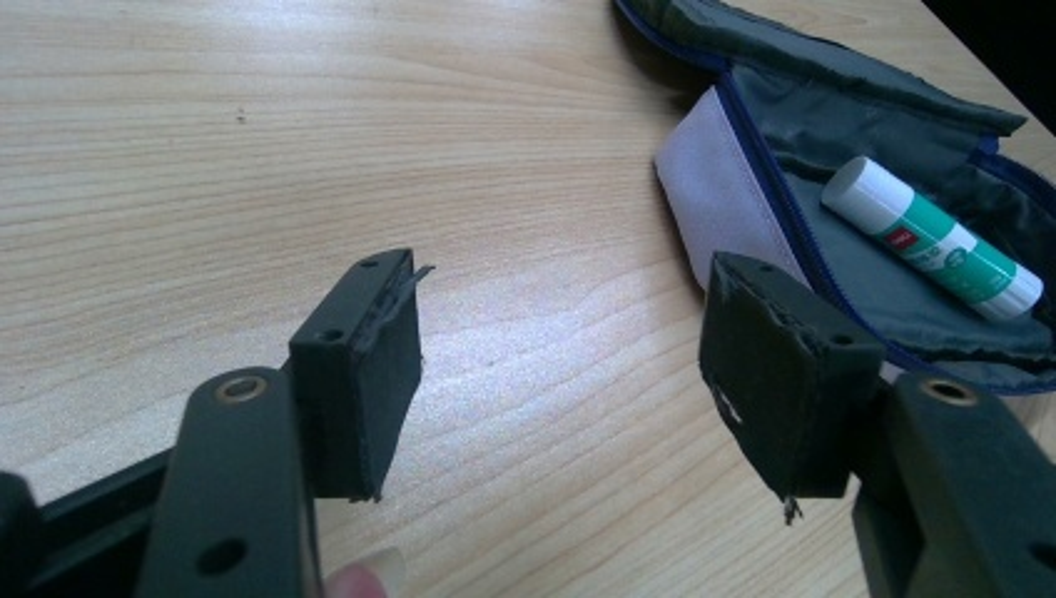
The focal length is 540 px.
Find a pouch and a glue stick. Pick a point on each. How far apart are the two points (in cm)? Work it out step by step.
Pouch: pixel (805, 105), depth ≈ 24.7 cm
Glue stick: pixel (867, 195), depth ≈ 23.4 cm
Gap across the image ≈ 4.8 cm
Depth gap = 24.7 − 23.4 = 1.3 cm
Total distance = √(gap across the image² + depth gap²) = √(4.8² + 1.3²) = 5.0 cm
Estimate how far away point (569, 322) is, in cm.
16.8
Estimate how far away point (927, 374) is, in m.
0.07
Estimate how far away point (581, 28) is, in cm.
25.6
